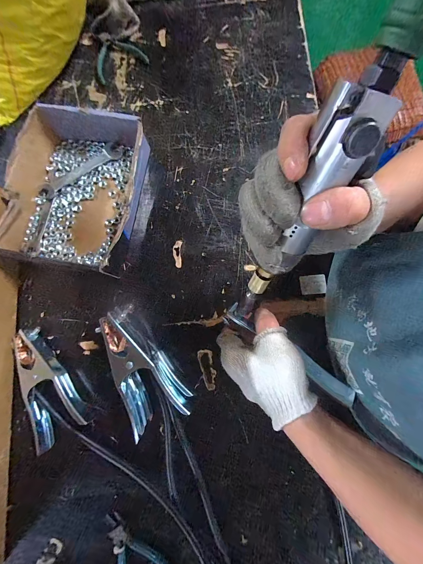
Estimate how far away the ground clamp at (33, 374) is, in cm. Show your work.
Edges: (19, 329), (50, 449)
Real size ≈ 17.5 cm
Apparent size = √((50 - 19)² + (449 - 329)²) = 124 px
Focal length ≈ 240 px
Distance from the camera = focal length · real size / apparent size = 240 · 17.5 / 124 = 33.9 cm
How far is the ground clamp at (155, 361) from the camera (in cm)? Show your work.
Edges: (100, 319), (141, 438)
Real size ≈ 17.6 cm
Apparent size = √((141 - 100)² + (438 - 319)²) = 126 px
Distance from the camera = focal length · real size / apparent size = 240 · 17.6 / 126 = 33.5 cm
